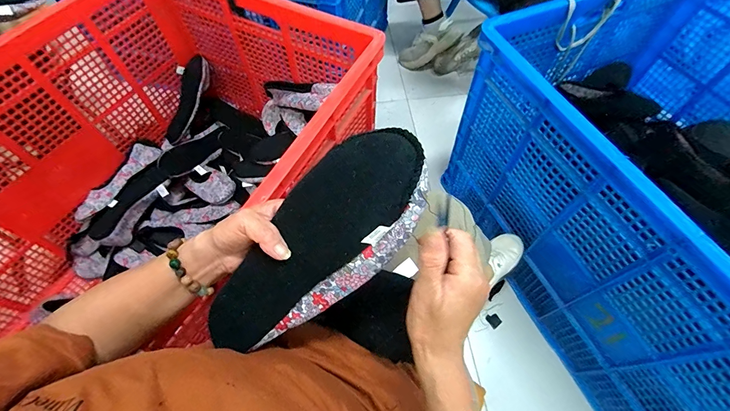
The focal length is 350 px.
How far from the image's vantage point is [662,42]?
103.2 centimetres

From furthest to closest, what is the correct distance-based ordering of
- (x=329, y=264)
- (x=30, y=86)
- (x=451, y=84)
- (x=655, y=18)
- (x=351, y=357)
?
(x=451, y=84)
(x=655, y=18)
(x=30, y=86)
(x=351, y=357)
(x=329, y=264)

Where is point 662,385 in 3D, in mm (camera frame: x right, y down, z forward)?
(553, 335, 648)

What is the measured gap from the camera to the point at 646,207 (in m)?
0.541

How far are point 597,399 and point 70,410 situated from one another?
100.6 cm

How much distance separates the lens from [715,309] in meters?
0.509

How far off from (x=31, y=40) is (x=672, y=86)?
163.1cm

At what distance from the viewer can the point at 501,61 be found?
691 millimetres

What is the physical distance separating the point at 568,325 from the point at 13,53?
1318mm

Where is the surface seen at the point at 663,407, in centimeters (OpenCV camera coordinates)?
(57.7, 38.9, 67.4)

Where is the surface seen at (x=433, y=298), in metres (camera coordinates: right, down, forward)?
(0.053, 0.072, 0.270)

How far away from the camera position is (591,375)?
82.1cm

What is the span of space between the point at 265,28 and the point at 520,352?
102.1 cm

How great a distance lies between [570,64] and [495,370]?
824 millimetres

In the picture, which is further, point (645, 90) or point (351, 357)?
point (645, 90)

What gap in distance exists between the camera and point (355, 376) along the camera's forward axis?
360 mm

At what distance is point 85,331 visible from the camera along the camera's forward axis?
1.109 feet

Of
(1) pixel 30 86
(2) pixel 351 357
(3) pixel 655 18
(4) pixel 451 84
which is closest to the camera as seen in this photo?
(2) pixel 351 357

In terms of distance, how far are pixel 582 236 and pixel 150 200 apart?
3.395 ft

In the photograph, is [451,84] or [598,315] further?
[451,84]

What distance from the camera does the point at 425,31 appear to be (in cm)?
133.4

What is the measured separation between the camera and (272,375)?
0.290 m

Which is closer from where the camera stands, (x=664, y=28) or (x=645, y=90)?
(x=664, y=28)
